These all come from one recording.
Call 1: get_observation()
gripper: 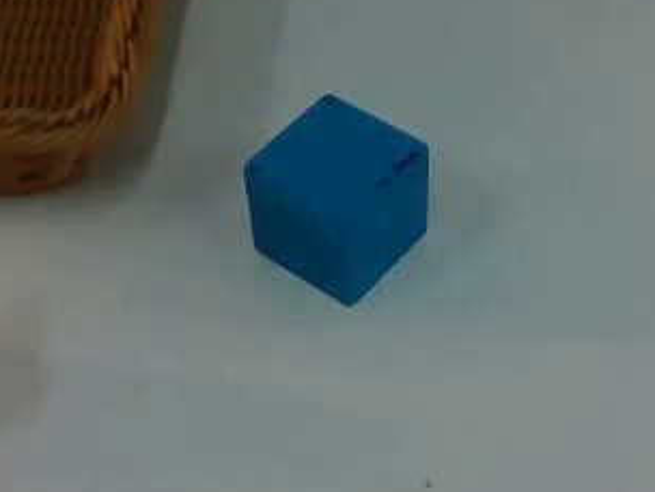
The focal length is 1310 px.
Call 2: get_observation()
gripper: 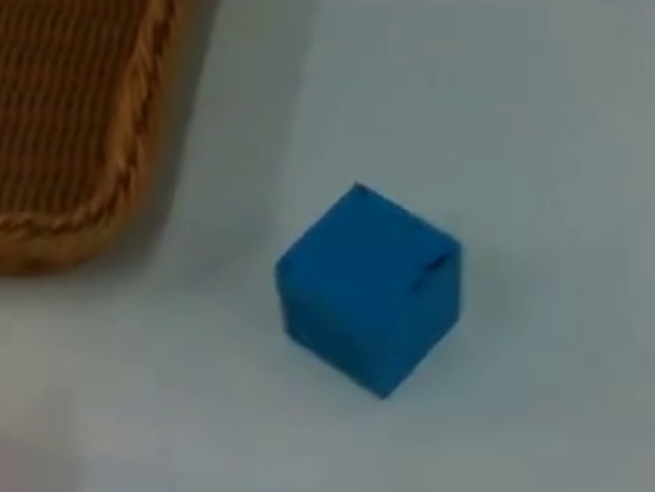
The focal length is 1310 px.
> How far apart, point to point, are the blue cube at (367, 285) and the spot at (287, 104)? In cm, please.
15.1
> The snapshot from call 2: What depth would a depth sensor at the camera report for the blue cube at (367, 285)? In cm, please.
46.3
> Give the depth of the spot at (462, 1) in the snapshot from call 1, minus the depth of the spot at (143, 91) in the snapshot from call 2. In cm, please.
9.7
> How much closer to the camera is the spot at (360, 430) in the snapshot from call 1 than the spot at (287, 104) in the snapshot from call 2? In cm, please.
12.8
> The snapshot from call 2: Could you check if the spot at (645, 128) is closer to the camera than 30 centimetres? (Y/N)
N
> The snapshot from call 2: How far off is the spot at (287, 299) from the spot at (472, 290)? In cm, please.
8.3
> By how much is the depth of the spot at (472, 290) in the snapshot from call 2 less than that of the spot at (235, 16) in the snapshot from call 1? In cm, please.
9.7
